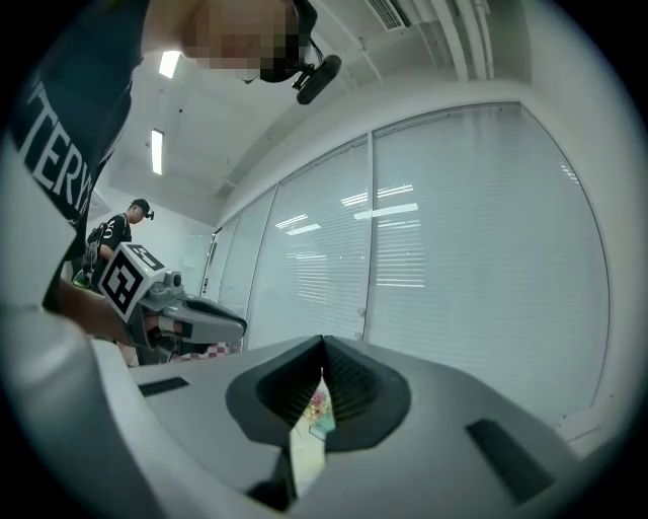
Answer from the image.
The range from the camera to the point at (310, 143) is 1.26 m.
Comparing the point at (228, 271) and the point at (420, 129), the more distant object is the point at (228, 271).
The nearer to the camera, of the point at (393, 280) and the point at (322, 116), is the point at (393, 280).
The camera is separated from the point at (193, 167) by 2.23 m.
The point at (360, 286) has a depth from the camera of 0.65 m.
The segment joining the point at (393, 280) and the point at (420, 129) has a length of 0.86 m.
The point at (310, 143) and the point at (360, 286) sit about 1.40 m from each other.
